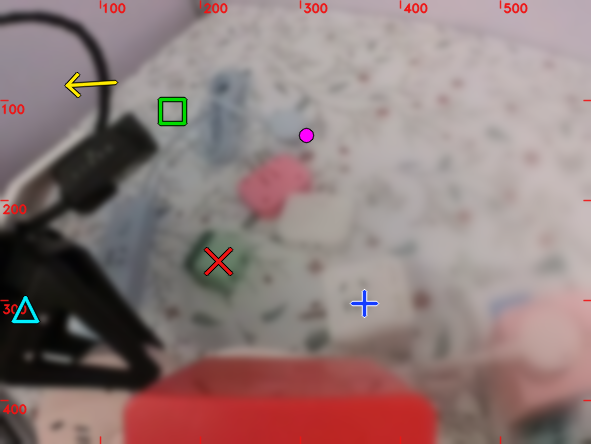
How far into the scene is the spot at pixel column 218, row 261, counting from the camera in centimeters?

35.3

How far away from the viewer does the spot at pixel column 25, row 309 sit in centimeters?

16.2

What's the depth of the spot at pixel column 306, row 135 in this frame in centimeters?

46.7

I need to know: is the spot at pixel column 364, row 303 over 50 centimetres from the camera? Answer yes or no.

No.

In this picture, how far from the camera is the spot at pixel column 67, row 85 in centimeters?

60.8

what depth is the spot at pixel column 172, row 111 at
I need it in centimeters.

55.4

